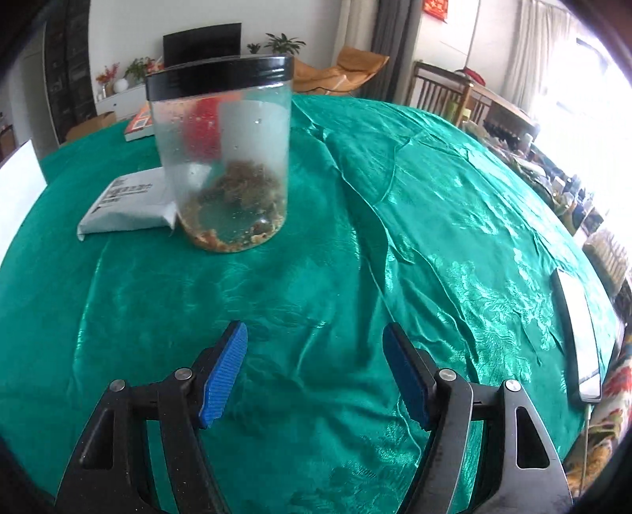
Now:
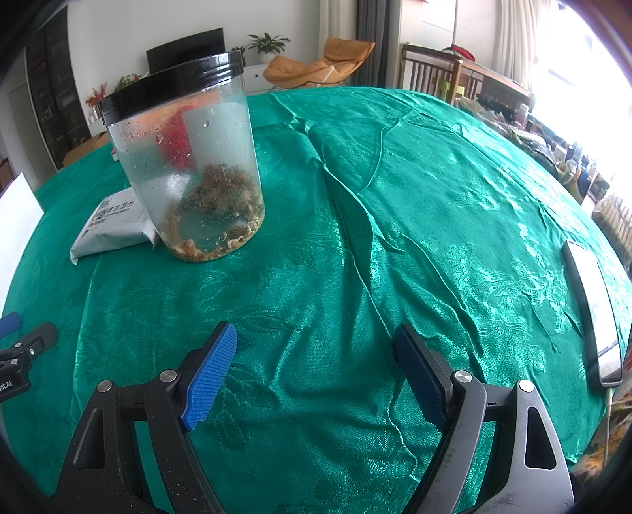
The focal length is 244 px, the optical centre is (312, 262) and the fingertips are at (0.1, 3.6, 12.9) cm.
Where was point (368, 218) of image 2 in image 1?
[384, 229]
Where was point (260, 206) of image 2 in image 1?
[283, 206]
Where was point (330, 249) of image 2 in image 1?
[349, 254]
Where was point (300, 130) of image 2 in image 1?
[318, 137]
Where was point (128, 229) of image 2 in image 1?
[146, 211]
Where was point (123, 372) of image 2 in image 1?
[134, 357]
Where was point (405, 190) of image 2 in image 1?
[415, 207]
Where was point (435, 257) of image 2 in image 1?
[440, 271]
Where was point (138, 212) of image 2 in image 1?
[158, 196]
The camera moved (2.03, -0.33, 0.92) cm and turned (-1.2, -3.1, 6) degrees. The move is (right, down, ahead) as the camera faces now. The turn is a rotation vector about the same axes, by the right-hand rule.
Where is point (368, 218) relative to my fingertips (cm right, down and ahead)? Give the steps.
Match in image 1: (384, 229)
Lens distortion: small
Corrected for the turn = (384, 229) rotated by (1.2, 3.1, -6) degrees = (395, 215)
Shift in x = 395 − 368 = 27 px
Pixels from centre = 395 − 312 = 83 px
Depth = (focal length × move right − pixels from centre × move ahead) / shift = (244 × 2.03 − 83 × 0.92) / 27 = (495.32 − 76.36) / 27 = 418.96 / 27 = 15.5 cm
Right of the camera ≈ 3.7 cm
Down from the camera ≈ -2.9 cm
Offset = (right, down, depth) − fingertips = (3.7, -2.9, 15.5) − (0.1, 3.6, 12.9) = (3.6, -6.5, 2.6) cm
Is that point where the fingertips would close? no
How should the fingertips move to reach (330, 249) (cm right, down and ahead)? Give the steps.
Match in image 1: (349, 254)
Lens distortion: small
Corrected for the turn = (349, 254) rotated by (1.2, 3.1, -6) degrees = (361, 244)
Shift in x = 361 − 330 = 31 px
Pixels from centre = 361 − 312 = 49 px
Depth = (focal length × move right − pixels from centre × move ahead) / shift = (244 × 2.03 − 49 × 0.92) / 31 = (495.32 − 45.08) / 31 = 450.24 / 31 = 14.5 cm
Right of the camera = (x − centre x) × depth / focal length = (330 − 312) × 14.5 / 244 = 1.1 cm
Down from the camera = (y − centre y) × depth / focal length = (249 − 262) × 14.5 / 244 = -0.8 cm
Offset = (right, down, depth) − fingertips = (1.1, -0.8, 14.5) − (0.1, 3.6, 12.9) = (1.0, -4.4, 1.6) cm
Is that point where the fingertips would close? no
